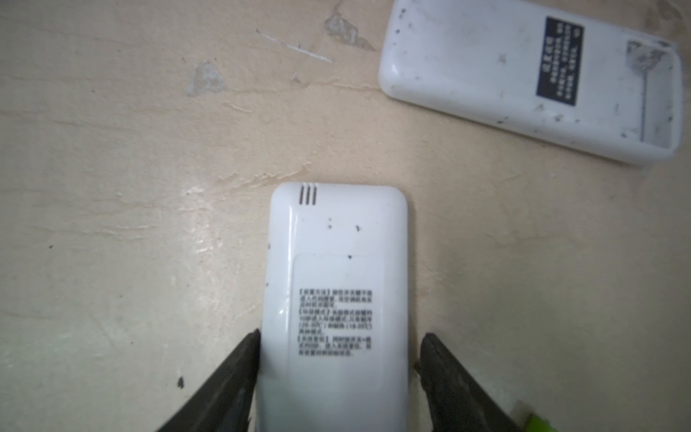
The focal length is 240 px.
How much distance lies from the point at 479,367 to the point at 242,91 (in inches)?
6.09

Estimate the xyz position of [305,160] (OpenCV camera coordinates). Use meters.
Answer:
(-0.017, -0.022, 0.111)

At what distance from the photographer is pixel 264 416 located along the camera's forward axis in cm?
8.2

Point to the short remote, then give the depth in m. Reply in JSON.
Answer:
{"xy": [336, 239], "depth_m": 0.089}

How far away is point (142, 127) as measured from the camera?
0.11 meters

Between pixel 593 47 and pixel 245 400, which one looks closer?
pixel 245 400

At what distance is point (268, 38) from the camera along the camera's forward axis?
0.387ft

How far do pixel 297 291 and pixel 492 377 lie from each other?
8.9 centimetres

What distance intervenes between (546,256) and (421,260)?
5.8cm

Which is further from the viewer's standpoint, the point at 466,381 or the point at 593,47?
the point at 593,47

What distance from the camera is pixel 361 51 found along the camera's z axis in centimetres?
11.9

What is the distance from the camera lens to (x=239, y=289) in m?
0.10

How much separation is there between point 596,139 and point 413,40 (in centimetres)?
8.7

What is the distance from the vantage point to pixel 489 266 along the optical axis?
108 mm

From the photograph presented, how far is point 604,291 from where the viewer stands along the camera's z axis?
10.9 cm

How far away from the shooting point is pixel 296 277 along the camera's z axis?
0.285 ft

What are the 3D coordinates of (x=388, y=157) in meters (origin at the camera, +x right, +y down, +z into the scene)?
(0.022, -0.024, 0.113)
